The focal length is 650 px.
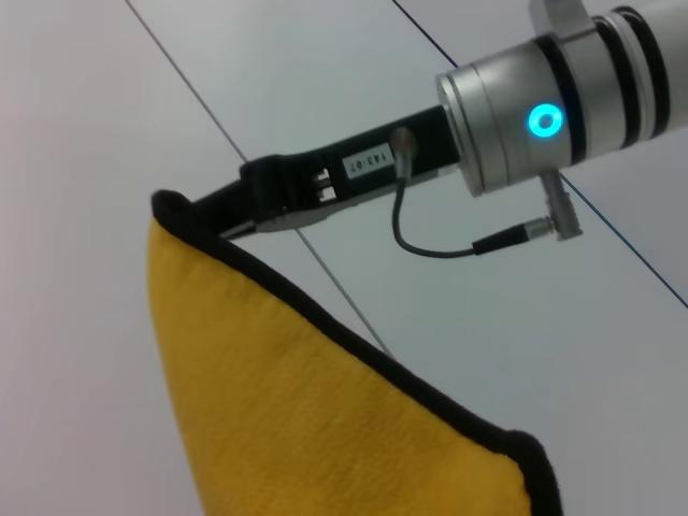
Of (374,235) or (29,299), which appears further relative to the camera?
(374,235)

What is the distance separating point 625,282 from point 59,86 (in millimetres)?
627

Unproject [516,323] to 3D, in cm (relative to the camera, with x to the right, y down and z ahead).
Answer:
(18.2, 6.3, 66.4)

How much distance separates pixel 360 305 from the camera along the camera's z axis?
2.001 feet

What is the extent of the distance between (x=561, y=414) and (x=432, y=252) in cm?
19.8

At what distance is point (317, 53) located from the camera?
766 millimetres

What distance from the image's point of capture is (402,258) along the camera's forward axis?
658mm

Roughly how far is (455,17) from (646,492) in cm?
58.7

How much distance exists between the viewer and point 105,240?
1.777 ft

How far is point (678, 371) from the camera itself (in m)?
0.703

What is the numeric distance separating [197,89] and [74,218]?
0.205 m

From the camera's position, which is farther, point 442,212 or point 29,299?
point 442,212

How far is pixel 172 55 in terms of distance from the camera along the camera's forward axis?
687 millimetres

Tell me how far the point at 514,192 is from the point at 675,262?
0.196 meters

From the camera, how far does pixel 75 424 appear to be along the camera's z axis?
0.464 metres

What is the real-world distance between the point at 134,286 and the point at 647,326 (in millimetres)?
541

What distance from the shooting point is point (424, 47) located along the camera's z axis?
84.0cm

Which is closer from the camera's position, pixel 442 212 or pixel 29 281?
pixel 29 281

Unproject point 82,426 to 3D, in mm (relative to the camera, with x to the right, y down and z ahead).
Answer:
(-179, 116, 465)

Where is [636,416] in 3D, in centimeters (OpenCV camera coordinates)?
(29.5, 15.3, 65.2)

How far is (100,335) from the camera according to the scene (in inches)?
19.67
